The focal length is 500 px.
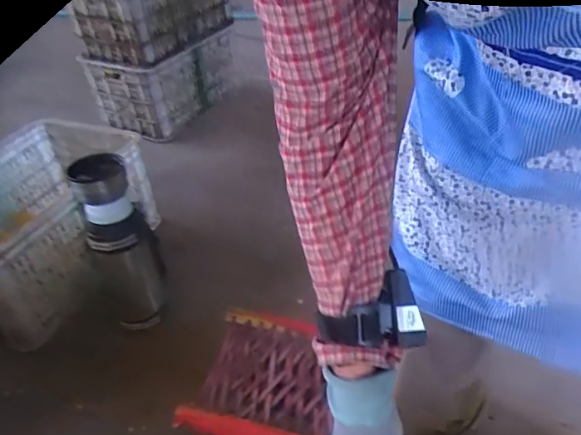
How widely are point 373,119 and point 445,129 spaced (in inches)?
7.35

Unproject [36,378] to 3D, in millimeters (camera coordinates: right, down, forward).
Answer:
(-520, 330, 1017)

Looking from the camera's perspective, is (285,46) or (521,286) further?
(521,286)

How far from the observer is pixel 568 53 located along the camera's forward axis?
1.144 ft

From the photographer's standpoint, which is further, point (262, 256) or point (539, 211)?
point (262, 256)

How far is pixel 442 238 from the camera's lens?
52.7cm

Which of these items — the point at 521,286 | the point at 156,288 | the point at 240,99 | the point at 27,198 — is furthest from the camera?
the point at 240,99

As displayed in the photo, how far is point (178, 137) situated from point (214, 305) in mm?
564

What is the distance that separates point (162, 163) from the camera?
1615 millimetres

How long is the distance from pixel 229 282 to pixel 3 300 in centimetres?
87.0

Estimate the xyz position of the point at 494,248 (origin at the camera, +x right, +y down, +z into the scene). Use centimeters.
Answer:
(20.7, 3.2, 50.5)

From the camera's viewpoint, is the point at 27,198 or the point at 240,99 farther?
the point at 240,99

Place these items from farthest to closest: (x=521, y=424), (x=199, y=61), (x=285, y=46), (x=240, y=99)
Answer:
(x=240, y=99) → (x=199, y=61) → (x=521, y=424) → (x=285, y=46)

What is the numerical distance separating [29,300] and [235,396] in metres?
0.520

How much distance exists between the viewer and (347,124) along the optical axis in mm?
352

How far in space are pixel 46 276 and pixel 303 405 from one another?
624mm

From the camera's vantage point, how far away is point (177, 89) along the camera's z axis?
1613mm

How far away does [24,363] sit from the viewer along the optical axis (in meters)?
0.997

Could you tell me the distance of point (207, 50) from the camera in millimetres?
1674

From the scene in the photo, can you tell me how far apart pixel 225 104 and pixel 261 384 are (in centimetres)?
126.4

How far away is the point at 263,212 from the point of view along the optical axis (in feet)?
6.447

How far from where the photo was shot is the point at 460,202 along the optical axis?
0.513 m

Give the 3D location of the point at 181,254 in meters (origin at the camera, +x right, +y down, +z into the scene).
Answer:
(-0.344, 0.117, 1.567)
